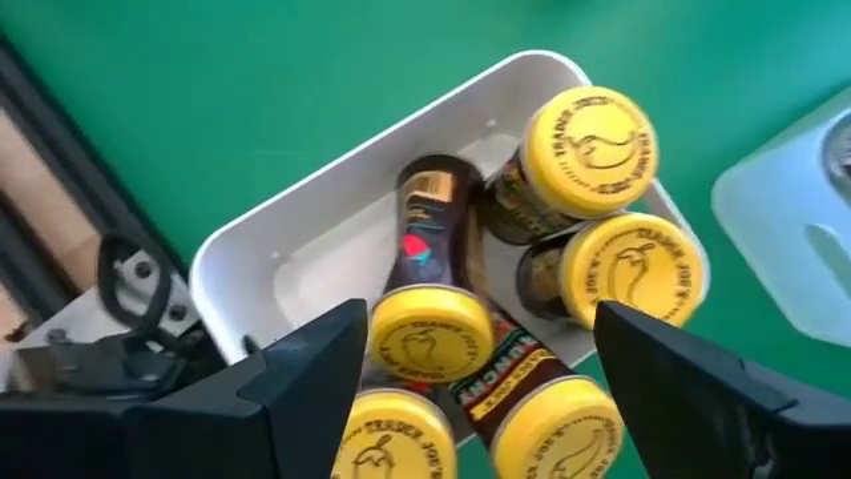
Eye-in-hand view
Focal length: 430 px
Operator: Swinging the camera left or right would put the yellow-lidded spice jar @ [577, 172] closer to the centre of view. Which is it?
Robot: right
Operator: If the image is covered over from the bottom upward, is the yellow-lidded spice jar @ [577, 172] hidden before the tan-lidded jar @ [541, 413]?
Robot: no
